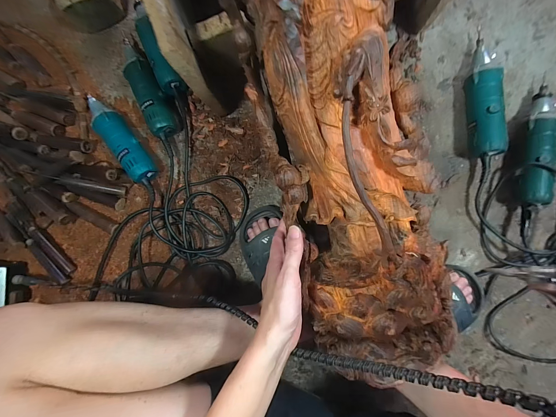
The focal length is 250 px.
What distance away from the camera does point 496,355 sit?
47.5 centimetres

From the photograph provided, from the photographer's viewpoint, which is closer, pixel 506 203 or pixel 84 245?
pixel 506 203

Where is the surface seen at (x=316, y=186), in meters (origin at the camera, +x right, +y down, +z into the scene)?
(0.047, -0.027, 0.315)

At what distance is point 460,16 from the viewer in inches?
19.12

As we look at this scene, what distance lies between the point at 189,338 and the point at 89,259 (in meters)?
0.362

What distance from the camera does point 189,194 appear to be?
512 millimetres

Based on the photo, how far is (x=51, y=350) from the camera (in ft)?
0.724

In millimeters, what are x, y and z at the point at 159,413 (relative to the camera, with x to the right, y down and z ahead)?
(-124, 213, 265)

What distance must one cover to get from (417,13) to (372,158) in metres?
0.372

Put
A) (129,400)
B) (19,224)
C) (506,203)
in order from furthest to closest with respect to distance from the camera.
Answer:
(19,224), (506,203), (129,400)

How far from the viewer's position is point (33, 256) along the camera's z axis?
52.2 centimetres

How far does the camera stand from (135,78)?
48.8 centimetres

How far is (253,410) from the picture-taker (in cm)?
25.3

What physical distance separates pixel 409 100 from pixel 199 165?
0.384 metres

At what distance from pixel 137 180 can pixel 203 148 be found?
138 millimetres

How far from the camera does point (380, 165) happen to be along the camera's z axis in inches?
11.31

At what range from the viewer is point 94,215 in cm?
52.5

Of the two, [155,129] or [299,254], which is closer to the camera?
[299,254]

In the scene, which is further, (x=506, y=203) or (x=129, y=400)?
(x=506, y=203)

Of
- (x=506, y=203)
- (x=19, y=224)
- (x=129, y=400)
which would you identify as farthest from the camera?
(x=19, y=224)

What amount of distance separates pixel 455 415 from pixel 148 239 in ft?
1.790

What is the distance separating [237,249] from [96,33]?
55.7 cm

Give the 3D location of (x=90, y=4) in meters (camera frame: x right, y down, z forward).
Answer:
(-0.364, -0.396, 0.493)
